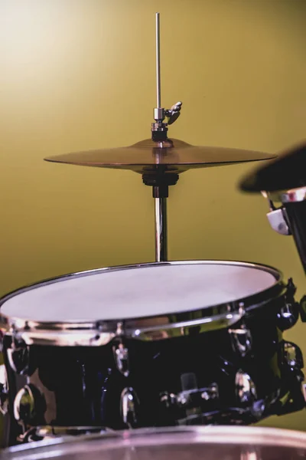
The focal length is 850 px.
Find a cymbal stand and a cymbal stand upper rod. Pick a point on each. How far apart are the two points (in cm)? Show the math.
Cymbal stand: pixel (161, 172), depth ≈ 130.2 cm
Cymbal stand upper rod: pixel (157, 62), depth ≈ 128.6 cm
Offset across the image ≈ 16.5 cm
Depth offset = 130.2 − 128.6 = 1.6 cm
Total distance = √(offset across the image² + depth offset²) = √(16.5² + 1.6²) = 16.6 cm
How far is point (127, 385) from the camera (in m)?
0.985
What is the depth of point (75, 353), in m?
0.984
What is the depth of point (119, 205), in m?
1.511
